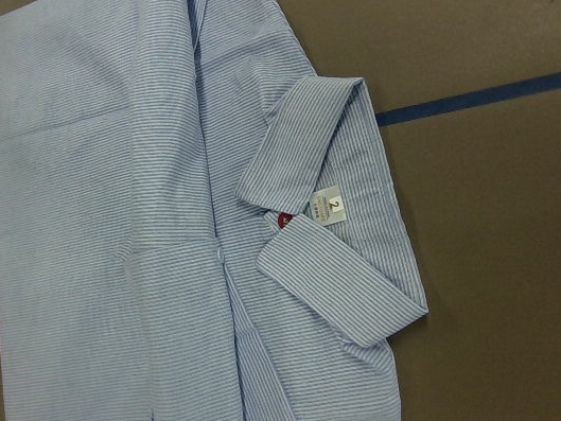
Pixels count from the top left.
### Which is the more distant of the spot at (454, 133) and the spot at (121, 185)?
The spot at (121, 185), I'd say.

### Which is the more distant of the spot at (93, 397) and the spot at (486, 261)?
The spot at (93, 397), I'd say.

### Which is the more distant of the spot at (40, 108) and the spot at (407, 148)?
The spot at (40, 108), I'd say.

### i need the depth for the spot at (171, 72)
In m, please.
Its depth is about 0.379m.

